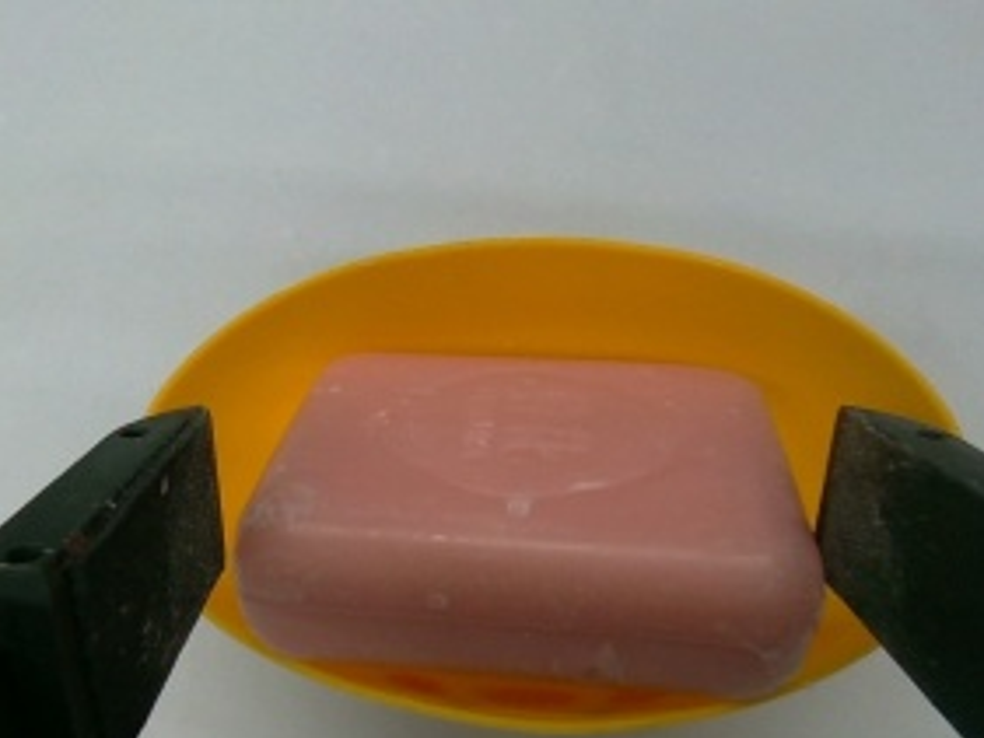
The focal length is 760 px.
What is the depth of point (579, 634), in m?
0.097
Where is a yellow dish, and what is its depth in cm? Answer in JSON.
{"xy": [562, 299], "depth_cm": 13.4}
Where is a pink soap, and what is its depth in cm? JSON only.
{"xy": [523, 515], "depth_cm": 8.6}
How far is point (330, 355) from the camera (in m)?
0.137
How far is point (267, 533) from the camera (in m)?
0.094
